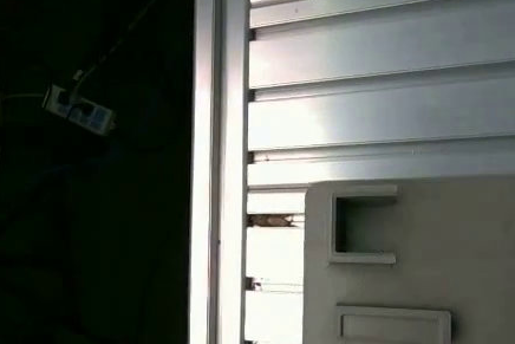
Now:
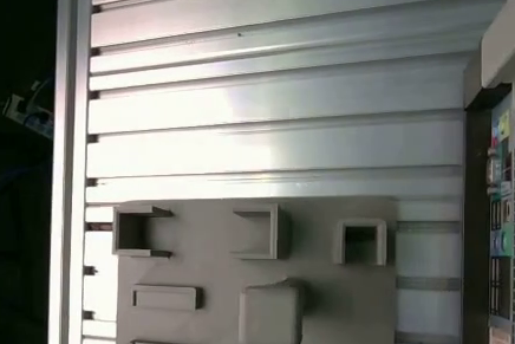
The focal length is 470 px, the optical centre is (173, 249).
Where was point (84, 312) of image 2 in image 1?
[244, 342]
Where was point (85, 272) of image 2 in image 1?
[245, 285]
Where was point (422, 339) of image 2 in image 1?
out of view
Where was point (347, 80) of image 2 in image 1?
out of view
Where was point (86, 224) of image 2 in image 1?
[247, 216]
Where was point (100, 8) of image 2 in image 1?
out of view
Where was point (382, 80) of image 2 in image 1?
out of view
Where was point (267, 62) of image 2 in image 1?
out of view
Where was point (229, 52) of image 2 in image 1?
out of view
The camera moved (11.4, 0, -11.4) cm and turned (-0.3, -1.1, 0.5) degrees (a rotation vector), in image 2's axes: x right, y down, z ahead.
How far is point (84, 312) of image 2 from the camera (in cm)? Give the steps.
Same point in image 1: (244, 342)
Lens distortion: small
With the camera's turn undone = (244, 342) rotated by (0.3, 1.1, -0.5) degrees = (254, 339)
Shift in x = 254 - 84 = 170 px
Pixels from centre = 254 - 173 = 81 px
Depth = (focal length * move right - pixels from centre * move ahead) / shift = (470 * 11.4 - 81 * (-11.4)) / 170 = (5358 - (-923.4)) / 170 = 6281.4 / 170 = 36.9 cm
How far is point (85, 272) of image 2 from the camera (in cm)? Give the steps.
Same point in image 1: (245, 285)
Lens distortion: small
With the camera's turn undone = (245, 285) rotated by (0.3, 1.1, -0.5) degrees = (255, 282)
Shift in x = 255 - 85 = 170 px
Pixels from centre = 255 - 173 = 82 px
Depth = (focal length * move right - pixels from centre * move ahead) / shift = (470 * 11.4 - 82 * (-11.4)) / 170 = (5358 - (-934.8)) / 170 = 6292.8 / 170 = 37.0 cm
